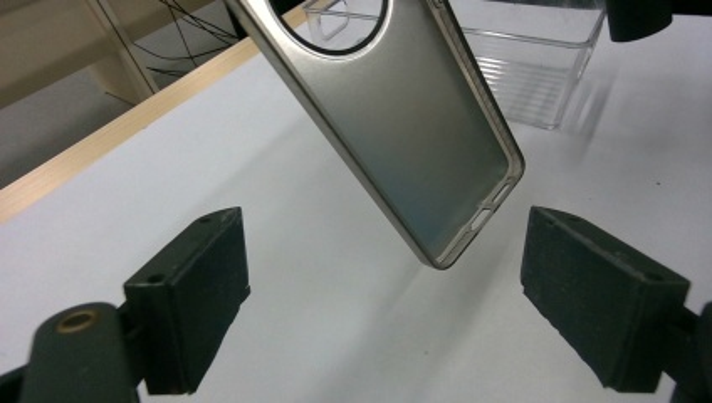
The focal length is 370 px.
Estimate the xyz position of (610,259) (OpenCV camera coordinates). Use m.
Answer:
(0.051, 0.011, 0.072)

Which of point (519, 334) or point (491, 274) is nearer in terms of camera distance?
point (519, 334)

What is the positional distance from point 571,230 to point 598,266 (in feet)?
0.035

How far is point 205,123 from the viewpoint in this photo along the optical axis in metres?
0.387

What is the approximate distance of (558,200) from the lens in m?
0.264

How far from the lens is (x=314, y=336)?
0.214 metres

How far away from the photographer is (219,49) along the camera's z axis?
187.2cm

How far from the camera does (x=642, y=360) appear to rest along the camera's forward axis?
0.069 meters

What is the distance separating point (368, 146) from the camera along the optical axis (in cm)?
15.1

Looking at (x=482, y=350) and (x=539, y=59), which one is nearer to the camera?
(x=482, y=350)

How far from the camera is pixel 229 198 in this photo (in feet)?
0.997

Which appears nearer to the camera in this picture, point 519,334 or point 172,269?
point 172,269

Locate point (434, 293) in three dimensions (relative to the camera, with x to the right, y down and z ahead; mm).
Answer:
(48, 56, 225)

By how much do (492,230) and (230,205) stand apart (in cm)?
20.3

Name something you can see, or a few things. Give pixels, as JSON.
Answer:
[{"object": "case", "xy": [403, 126]}]

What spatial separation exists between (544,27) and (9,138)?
2267 mm

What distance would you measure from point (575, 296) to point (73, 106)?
238.9 centimetres

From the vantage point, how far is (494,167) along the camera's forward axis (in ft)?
0.616
